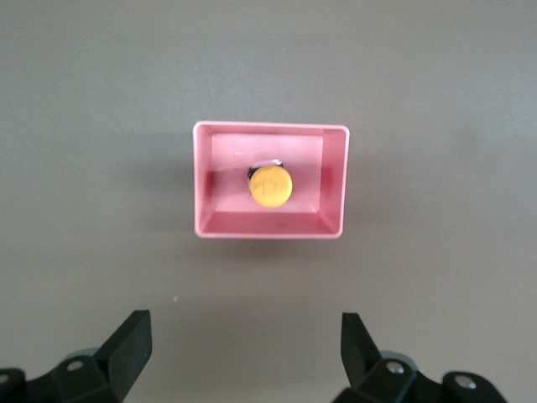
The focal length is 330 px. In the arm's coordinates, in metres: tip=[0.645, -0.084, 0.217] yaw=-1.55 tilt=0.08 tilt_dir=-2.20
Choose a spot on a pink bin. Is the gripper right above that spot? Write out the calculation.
Pink bin: at (333, 180)
Going straight down, the gripper lands at: (247, 237)
Gap right in the image ≈ 0.091 m
Gap up in the image ≈ 0.051 m
Image right, in the arm's axes = (cos(yaw), sin(yaw)) = (cos(-1.55), sin(-1.55)) = (0.021, -1.000)
Image up, in the arm's axes = (-sin(yaw), cos(yaw)) = (1.000, 0.021)
Move = gap right · image right + gap up · image up = 0.091 · (0.021, -1.000) + 0.051 · (1.000, 0.021) = (0.053, -0.090) m
Target = tip + move = (0.645, -0.084) + (0.053, -0.090) = (0.698, -0.174) m
Length of the move = √(0.053² + (-0.090)²) = 0.104 m
Lined up (within 0.02 m)? 0.104 ≥ 0.02, so no
